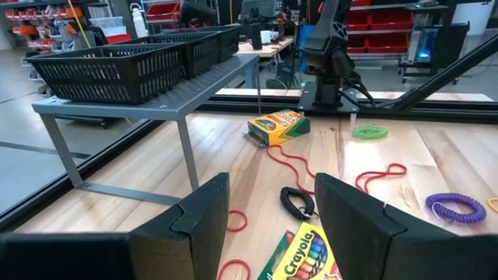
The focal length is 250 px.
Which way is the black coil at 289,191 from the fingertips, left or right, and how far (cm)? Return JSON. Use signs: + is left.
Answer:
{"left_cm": -4.0}
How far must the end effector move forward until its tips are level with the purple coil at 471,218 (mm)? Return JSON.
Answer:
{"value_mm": 130}
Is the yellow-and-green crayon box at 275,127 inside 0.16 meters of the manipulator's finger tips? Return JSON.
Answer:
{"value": false}
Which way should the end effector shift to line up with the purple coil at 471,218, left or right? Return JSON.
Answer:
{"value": "right"}
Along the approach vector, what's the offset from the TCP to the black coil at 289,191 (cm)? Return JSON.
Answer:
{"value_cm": 19.1}
